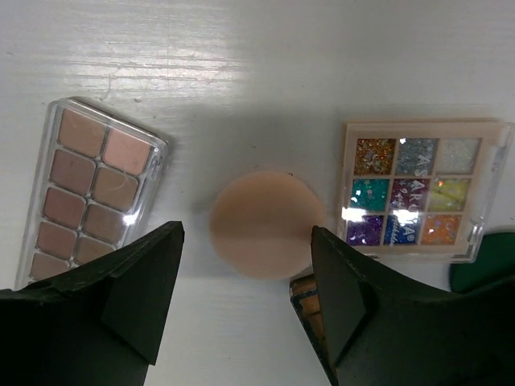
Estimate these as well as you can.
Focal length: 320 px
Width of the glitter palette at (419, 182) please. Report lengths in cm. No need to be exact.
Approx. 7 centimeters

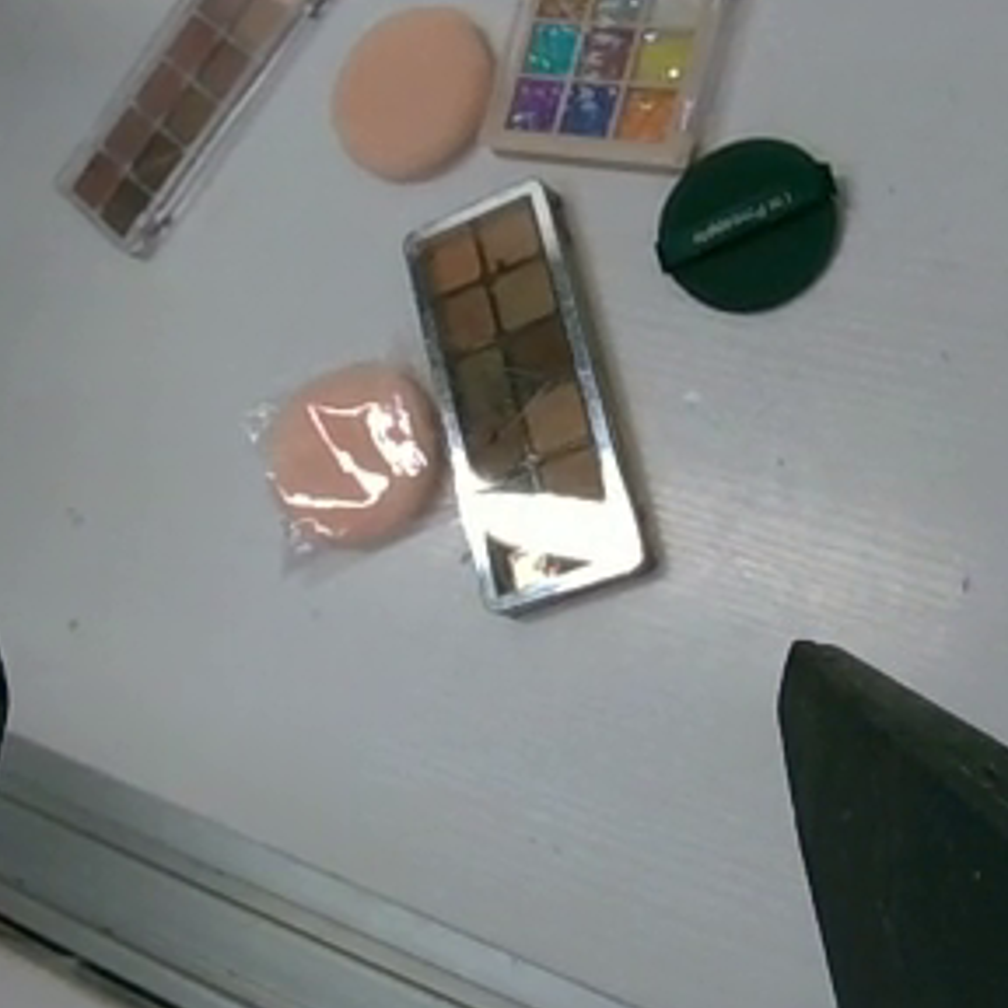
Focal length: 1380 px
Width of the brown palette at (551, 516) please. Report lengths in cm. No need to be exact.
Approx. 5 centimeters

